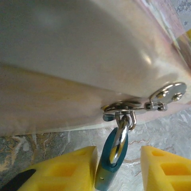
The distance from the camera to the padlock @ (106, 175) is 79 millimeters.
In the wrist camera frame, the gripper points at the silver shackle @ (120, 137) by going up.
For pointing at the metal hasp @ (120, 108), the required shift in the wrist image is up.
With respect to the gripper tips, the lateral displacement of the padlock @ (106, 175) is 6 millimeters left.
